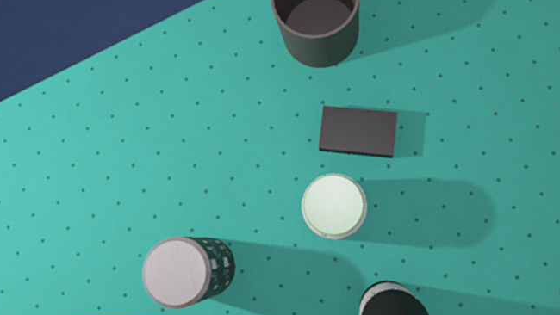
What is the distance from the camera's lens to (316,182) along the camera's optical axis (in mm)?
568

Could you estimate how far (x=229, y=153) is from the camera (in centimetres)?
68.2

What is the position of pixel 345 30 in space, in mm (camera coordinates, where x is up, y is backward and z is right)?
(130, -592, 67)

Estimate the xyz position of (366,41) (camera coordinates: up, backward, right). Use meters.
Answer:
(0.136, -0.680, 0.101)

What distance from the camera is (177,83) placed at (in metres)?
0.702

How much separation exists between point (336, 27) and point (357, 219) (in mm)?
246

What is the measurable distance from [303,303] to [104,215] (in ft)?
0.828

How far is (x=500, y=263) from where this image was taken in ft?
2.058

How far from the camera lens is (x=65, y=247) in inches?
27.21

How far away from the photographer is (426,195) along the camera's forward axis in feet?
2.122

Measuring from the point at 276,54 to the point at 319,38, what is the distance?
0.119 meters

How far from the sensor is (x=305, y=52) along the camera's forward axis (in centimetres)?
63.4

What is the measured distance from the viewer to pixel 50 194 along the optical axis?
70.3 centimetres
